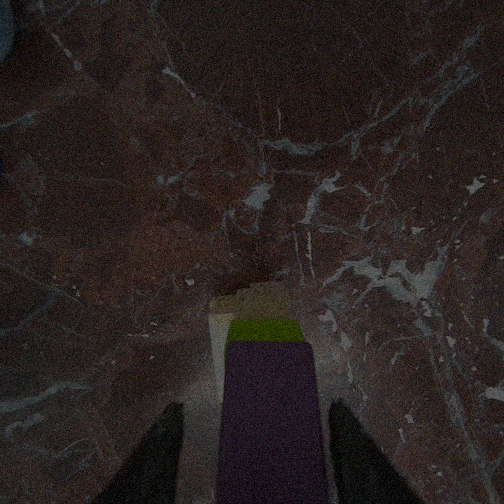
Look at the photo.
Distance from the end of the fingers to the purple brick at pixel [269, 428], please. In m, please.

About 0.016 metres

